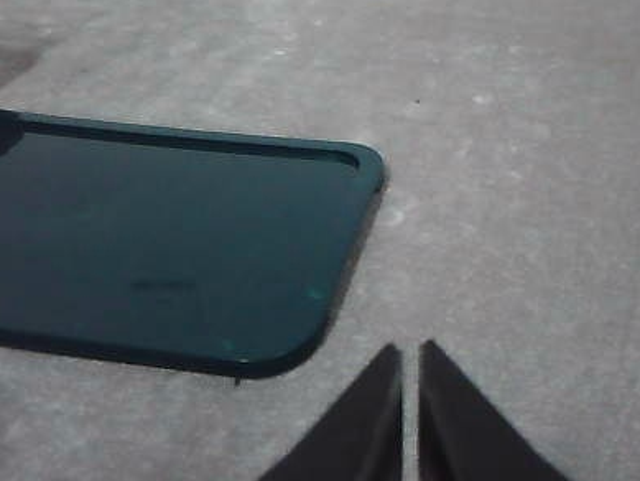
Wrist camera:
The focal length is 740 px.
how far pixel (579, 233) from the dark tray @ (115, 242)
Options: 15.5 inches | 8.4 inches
8.4 inches
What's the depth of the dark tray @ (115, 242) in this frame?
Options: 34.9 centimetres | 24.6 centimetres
34.9 centimetres
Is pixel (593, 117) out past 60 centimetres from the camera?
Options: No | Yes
No
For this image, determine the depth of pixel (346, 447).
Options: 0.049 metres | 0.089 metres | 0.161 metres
0.089 metres
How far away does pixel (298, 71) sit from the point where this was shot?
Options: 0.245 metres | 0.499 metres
0.499 metres
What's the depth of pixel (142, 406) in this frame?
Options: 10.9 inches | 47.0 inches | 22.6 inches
10.9 inches
